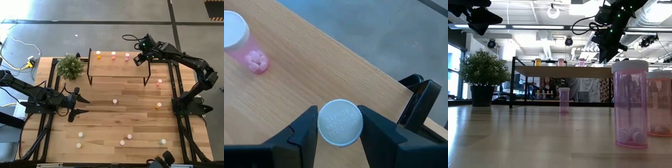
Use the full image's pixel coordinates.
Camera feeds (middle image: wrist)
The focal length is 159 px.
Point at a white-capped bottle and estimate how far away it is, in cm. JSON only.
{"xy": [340, 122], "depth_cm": 9.1}
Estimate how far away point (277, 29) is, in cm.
17.0
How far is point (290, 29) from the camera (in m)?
0.171
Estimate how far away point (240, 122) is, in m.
0.147
